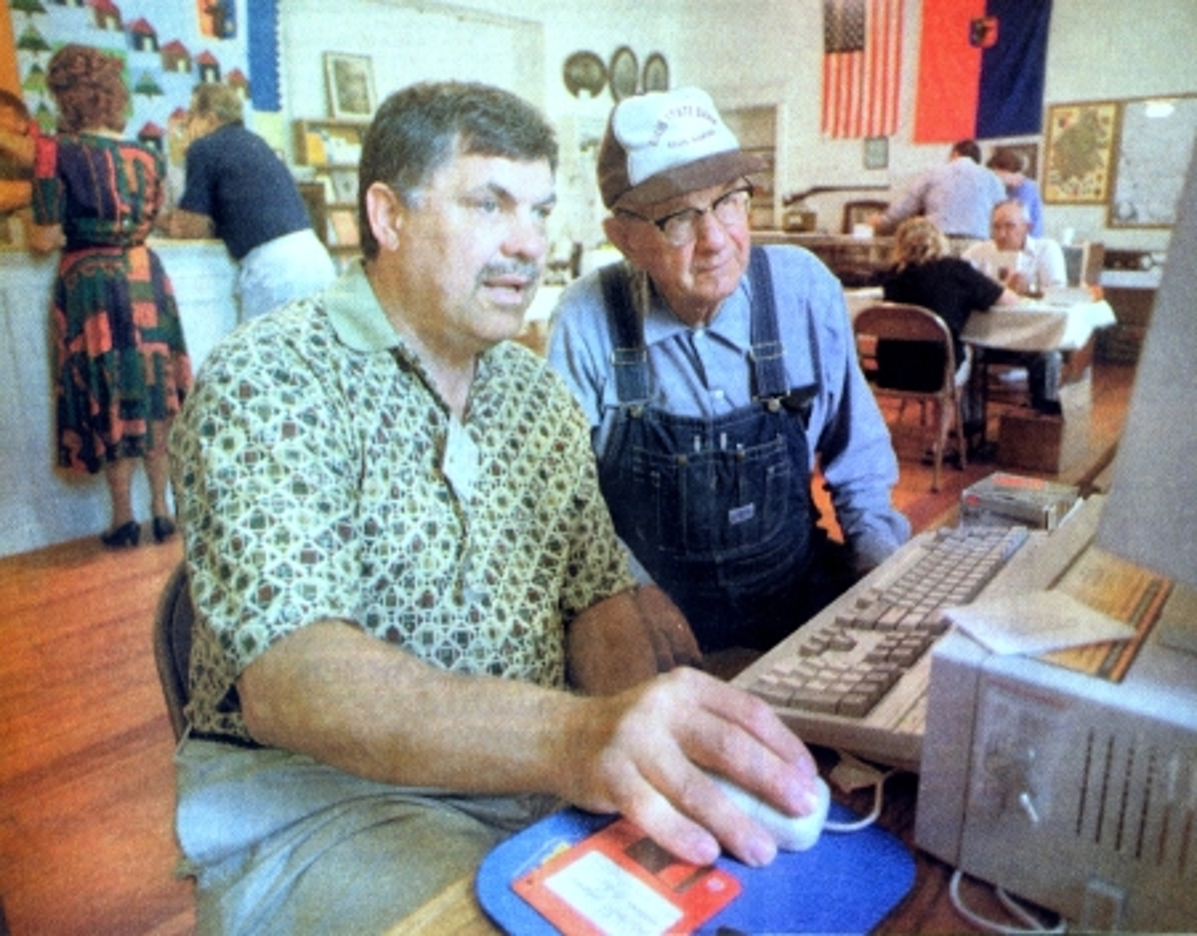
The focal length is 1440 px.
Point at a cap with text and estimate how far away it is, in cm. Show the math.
Pixel: (668, 150)
Edges: (599, 160), (735, 136)
Size in pixels = √((735 - 599)² + (160 - 136)²) = 138 px
Physical size ≈ 17.4 cm
Distance from the camera = focal length · physical size / size in pixels = 1440 · 17.4 / 138 = 181.6 cm
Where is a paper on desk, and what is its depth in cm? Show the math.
Pixel: (1036, 623)
Edges: (948, 618), (1134, 628)
Size in pixels = √((1134 - 948)² + (628 - 618)²) = 186 px
Physical size ≈ 14.2 cm
Distance from the camera = focal length · physical size / size in pixels = 1440 · 14.2 / 186 = 109.9 cm
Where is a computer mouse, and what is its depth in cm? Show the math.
Pixel: (780, 822)
Edges: (711, 777), (820, 828)
Size in pixels = √((820 - 711)² + (828 - 777)²) = 120 px
Physical size ≈ 9.0 cm
Distance from the camera = focal length · physical size / size in pixels = 1440 · 9.0 / 120 = 108.0 cm
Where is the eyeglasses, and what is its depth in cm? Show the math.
Pixel: (692, 216)
Edges: (621, 214), (751, 198)
Size in pixels = √((751 - 621)² + (214 - 198)²) = 131 px
Physical size ≈ 16.5 cm
Distance from the camera = focal length · physical size / size in pixels = 1440 · 16.5 / 131 = 181.4 cm
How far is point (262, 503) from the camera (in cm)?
126.9
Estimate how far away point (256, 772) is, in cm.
135.7
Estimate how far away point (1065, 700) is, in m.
1.036
